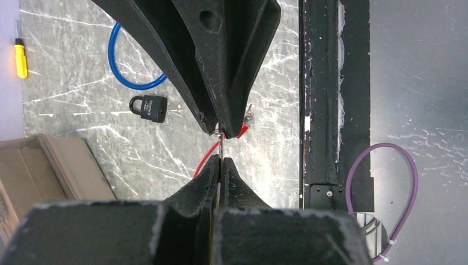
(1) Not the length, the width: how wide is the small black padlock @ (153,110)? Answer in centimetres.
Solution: That'd be about 5 cm.
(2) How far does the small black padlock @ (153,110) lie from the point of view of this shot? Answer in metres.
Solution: 0.51 m from the camera.
